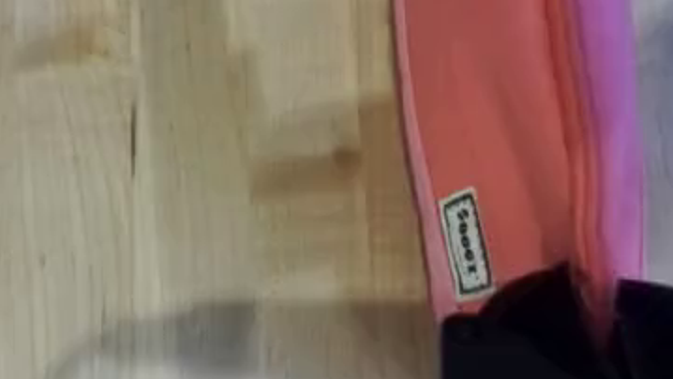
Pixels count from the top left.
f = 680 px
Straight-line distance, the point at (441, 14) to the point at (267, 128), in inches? 3.5 inches
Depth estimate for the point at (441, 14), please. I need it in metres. 0.239 metres
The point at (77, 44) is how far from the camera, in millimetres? 303 millimetres
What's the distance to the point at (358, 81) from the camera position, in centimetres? 29.4 centimetres
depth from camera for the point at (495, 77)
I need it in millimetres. 217 millimetres
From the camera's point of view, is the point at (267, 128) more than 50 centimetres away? no
